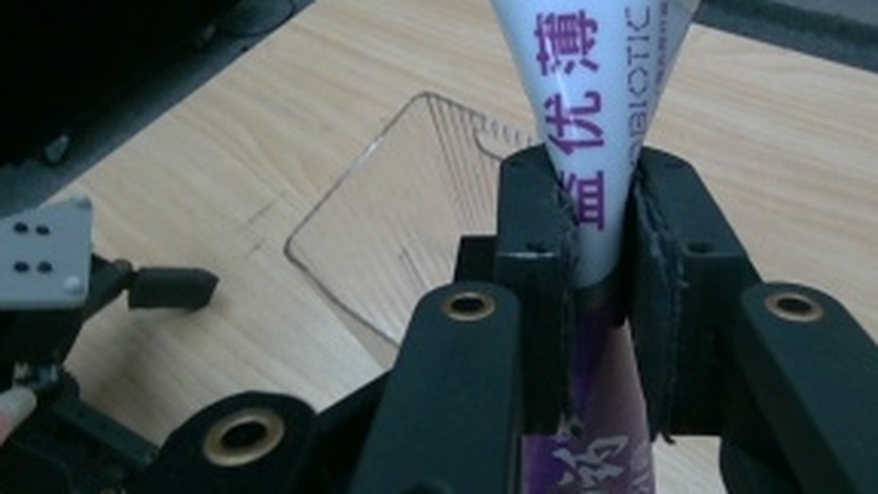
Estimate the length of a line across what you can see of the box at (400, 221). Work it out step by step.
Actual size ≈ 9.9 cm
Edge pixels: (335, 300), (486, 119)
Size in the image = √((486 - 335)² + (300 - 119)²) = 236 px
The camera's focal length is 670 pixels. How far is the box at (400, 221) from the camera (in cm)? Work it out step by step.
Distance = focal length · actual size / size in the image = 670 · 9.9 / 236 = 28.1 cm
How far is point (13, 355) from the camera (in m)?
0.258
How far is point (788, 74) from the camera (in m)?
0.426
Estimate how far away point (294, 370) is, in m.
0.340
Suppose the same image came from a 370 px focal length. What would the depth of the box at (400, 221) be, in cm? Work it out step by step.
Distance = focal length · actual size / size in the image = 370 · 9.9 / 236 = 15.5 cm
